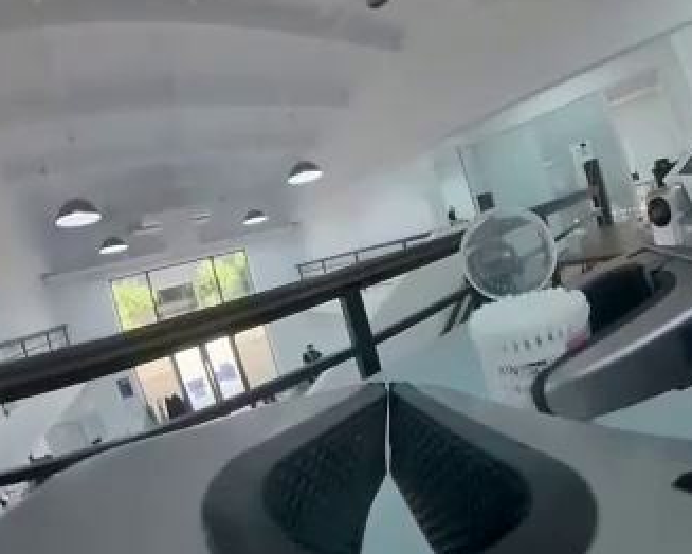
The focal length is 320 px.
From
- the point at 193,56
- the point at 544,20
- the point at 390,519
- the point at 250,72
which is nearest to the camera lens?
the point at 390,519

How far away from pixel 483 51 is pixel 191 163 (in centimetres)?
515.4

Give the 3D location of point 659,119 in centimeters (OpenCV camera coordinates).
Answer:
(439.0, -207.0, 289.6)

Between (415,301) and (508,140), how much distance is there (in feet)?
12.37

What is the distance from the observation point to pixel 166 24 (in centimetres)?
258.4

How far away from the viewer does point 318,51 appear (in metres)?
3.70

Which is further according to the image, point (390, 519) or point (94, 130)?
point (94, 130)

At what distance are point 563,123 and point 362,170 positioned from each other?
345.7 cm

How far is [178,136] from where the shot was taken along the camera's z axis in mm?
4606

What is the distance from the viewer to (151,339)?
0.67 meters

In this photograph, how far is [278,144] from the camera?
575.6 cm

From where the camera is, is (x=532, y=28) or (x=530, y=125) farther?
(x=530, y=125)

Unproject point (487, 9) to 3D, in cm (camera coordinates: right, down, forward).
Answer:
(167.0, -321.4, 280.3)

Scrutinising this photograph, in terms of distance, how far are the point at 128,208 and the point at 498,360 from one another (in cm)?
719.8

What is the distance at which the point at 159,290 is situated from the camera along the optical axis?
21.354 ft

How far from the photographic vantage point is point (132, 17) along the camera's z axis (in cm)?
225.4

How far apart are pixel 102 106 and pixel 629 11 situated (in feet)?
21.16

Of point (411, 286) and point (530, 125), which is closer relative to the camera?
point (411, 286)

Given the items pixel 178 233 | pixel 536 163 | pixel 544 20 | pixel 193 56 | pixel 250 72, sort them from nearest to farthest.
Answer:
pixel 544 20 < pixel 193 56 < pixel 250 72 < pixel 536 163 < pixel 178 233

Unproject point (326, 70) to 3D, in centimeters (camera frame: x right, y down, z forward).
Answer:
(-34.7, -304.1, 415.4)

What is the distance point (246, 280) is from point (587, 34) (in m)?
7.39

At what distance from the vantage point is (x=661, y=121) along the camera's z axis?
288.6cm

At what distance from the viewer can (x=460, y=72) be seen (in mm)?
3421
